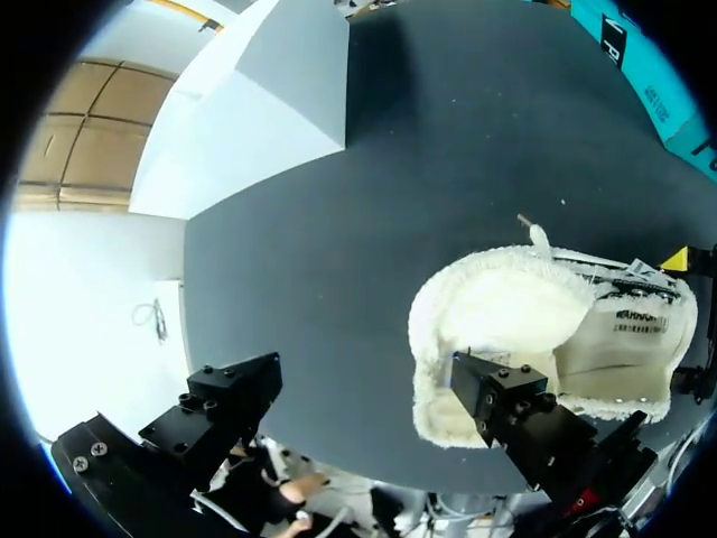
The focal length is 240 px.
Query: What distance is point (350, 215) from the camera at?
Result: Point (350, 215) has a depth from the camera of 210 millimetres.
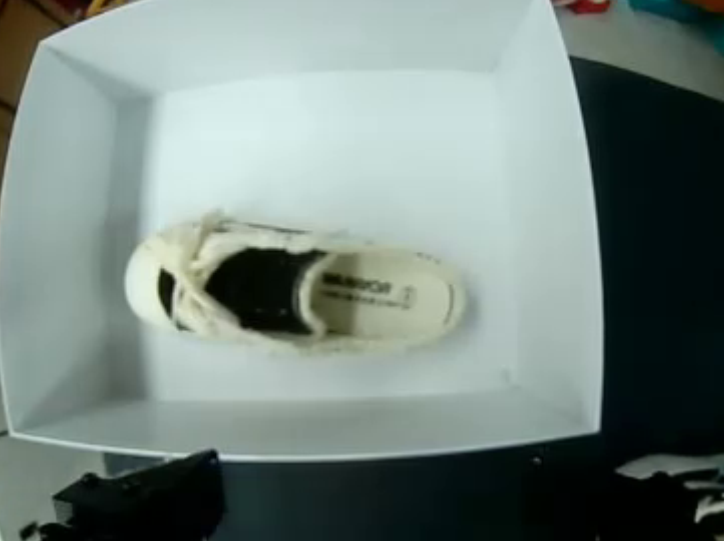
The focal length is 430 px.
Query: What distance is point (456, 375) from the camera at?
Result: Point (456, 375) has a depth from the camera of 335 millimetres.
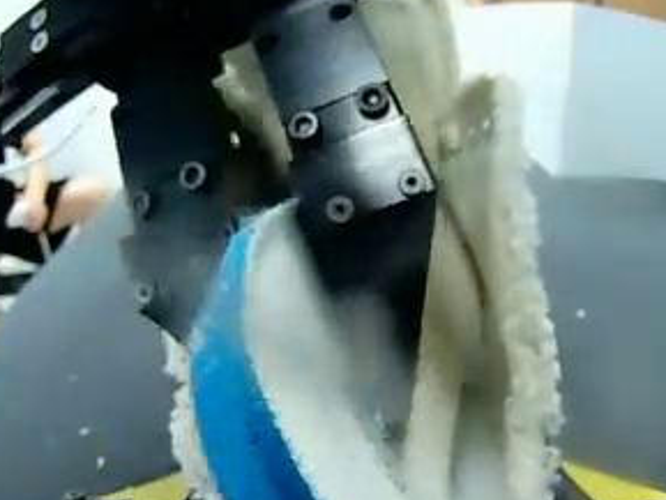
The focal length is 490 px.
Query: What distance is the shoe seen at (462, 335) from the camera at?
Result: The shoe seen at (462, 335) has a depth from the camera of 86 millimetres.
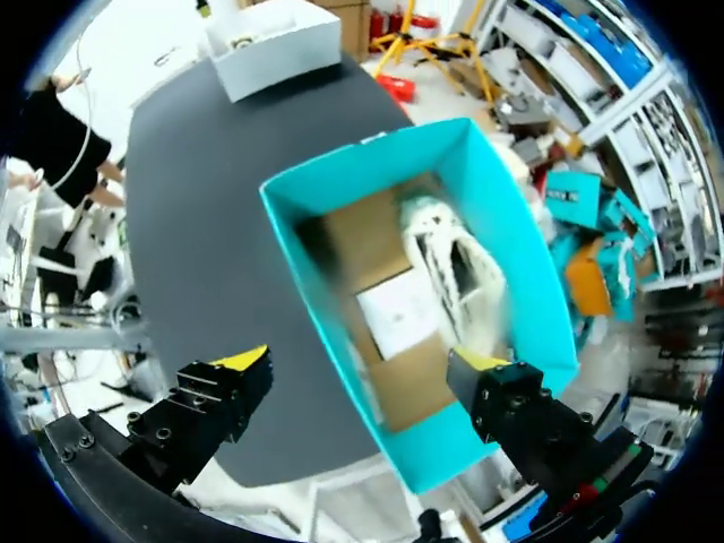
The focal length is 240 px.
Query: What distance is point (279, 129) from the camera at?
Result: Point (279, 129) has a depth from the camera of 404 millimetres.
